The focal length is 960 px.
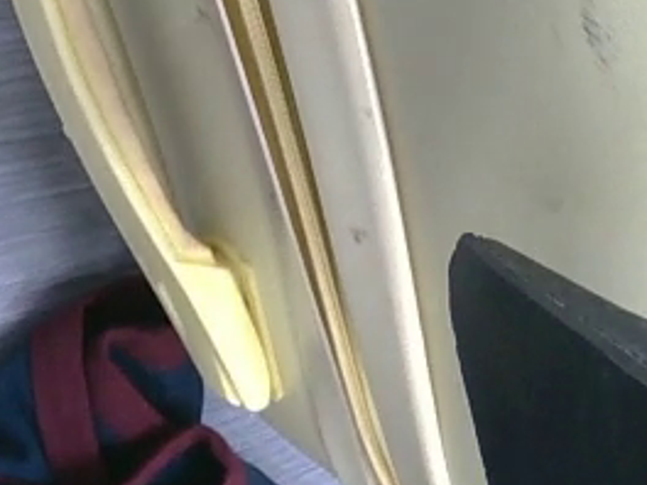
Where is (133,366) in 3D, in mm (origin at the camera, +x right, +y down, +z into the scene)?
(-60, 39, 300)

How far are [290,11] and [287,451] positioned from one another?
0.26 meters

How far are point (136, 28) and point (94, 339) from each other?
0.12 metres

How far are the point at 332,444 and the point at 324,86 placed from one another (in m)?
0.11

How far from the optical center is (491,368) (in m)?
0.14

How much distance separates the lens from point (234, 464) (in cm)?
31.9

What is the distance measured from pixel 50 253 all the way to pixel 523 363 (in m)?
0.21

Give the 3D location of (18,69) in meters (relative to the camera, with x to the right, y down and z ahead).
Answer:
(-0.090, -0.051, 0.274)

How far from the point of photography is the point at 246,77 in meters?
0.19

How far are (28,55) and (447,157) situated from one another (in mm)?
154

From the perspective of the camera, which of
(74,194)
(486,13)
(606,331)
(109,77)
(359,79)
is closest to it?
(606,331)

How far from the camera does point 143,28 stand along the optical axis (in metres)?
0.21

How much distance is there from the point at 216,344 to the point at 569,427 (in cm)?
14.4

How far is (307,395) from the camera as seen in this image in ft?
0.82

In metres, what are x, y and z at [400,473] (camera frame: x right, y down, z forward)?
(0.017, 0.054, 0.237)

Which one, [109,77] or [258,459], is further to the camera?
[258,459]

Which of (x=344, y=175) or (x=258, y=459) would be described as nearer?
(x=344, y=175)

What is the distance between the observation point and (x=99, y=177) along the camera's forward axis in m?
0.23

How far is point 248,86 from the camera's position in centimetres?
19.2

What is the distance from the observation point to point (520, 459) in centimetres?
12.7

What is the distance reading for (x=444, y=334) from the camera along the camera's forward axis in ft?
0.66

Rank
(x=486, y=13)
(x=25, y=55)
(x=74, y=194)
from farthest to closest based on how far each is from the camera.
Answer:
1. (x=74, y=194)
2. (x=25, y=55)
3. (x=486, y=13)
